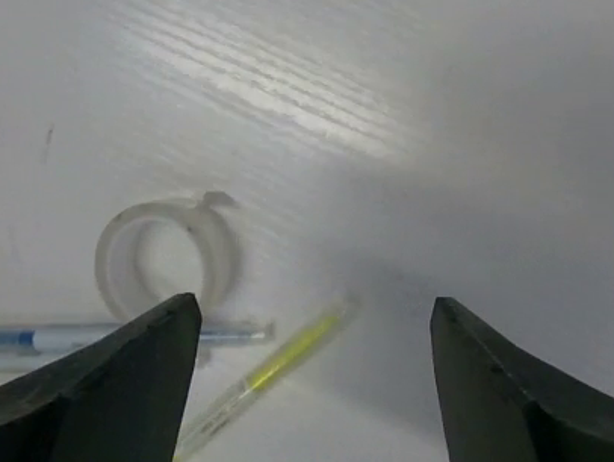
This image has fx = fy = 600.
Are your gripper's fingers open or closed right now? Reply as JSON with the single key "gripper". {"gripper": "open"}
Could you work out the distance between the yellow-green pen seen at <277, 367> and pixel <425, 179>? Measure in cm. about 9.6 cm
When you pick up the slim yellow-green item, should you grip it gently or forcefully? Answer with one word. Gently
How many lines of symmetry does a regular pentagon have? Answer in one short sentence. A regular pentagon has five lines of symmetry.
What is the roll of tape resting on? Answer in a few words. A white, shiny surface
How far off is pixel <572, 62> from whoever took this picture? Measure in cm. about 19.9 cm
